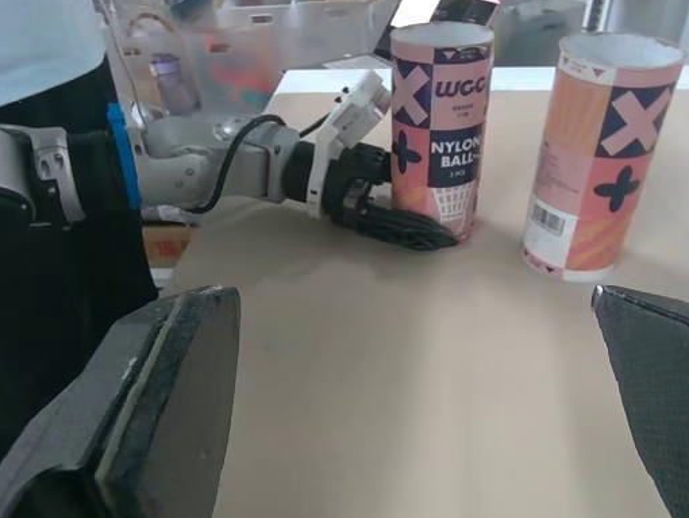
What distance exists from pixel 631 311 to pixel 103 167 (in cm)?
36.3

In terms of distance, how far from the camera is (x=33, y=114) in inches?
21.83

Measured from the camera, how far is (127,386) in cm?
6.4

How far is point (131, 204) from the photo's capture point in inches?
15.47

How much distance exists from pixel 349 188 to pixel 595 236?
6.71 inches

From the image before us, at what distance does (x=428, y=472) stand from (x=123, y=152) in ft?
0.951

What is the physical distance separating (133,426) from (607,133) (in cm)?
29.8

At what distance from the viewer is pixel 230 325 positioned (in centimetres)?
9.6

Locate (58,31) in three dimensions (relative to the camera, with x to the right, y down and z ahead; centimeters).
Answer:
(-28.5, -22.7, 54.0)

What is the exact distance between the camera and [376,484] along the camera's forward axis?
0.238 m

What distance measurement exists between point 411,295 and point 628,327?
10.07 inches

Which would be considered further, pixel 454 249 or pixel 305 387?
pixel 454 249

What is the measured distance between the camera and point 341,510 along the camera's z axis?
23.0 cm

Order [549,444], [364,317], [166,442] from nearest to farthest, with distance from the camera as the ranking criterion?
[166,442] < [549,444] < [364,317]

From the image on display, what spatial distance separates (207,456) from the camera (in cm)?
7.7

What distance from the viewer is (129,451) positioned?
58mm

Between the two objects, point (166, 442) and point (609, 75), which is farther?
point (609, 75)

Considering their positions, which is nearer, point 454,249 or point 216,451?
point 216,451

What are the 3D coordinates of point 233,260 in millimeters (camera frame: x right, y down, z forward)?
(-79, 1, 384)

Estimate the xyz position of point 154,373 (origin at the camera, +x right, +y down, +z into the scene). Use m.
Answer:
(-0.023, 0.014, 0.067)

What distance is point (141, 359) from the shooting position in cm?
6.9

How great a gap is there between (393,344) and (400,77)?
0.167m

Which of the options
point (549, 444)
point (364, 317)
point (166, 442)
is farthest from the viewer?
point (364, 317)
